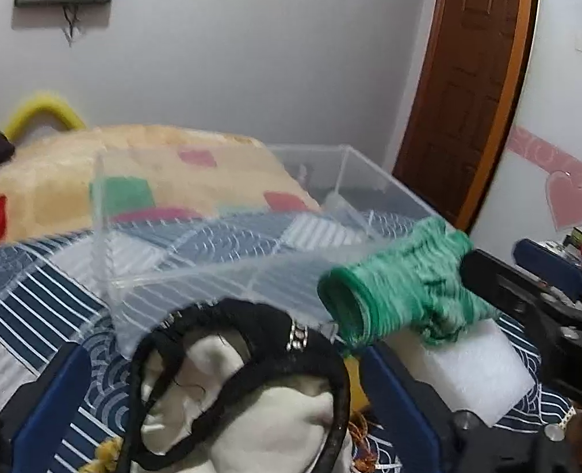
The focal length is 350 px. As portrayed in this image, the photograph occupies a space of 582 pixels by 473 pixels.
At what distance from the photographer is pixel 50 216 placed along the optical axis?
446mm

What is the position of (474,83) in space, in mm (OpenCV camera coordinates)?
(1138, -901, 1773)

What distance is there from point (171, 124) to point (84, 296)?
1471mm

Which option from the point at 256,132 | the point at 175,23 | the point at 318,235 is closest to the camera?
the point at 318,235

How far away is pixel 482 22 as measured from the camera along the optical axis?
1.61 meters

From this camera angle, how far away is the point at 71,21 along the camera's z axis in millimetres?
1010

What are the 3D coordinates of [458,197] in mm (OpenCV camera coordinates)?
(1036, -243, 1997)

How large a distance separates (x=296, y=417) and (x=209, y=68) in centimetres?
163.2

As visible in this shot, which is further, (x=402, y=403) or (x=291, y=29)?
(x=291, y=29)

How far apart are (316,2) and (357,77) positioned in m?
0.55

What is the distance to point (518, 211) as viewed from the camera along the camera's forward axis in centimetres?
115.2

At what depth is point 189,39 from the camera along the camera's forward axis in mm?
1343

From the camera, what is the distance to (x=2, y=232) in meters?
0.41

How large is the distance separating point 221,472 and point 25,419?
0.260 feet

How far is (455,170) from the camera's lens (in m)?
2.00

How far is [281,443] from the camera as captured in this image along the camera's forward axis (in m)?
0.11

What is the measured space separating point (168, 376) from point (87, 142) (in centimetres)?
67.9

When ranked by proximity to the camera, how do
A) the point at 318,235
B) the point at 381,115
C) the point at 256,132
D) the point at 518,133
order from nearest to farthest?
the point at 318,235, the point at 518,133, the point at 256,132, the point at 381,115

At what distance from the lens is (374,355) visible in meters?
0.10

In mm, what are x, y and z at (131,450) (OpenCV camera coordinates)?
(-64, 92, 119)

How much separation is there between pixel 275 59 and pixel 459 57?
1.18 meters

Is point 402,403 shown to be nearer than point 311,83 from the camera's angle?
Yes
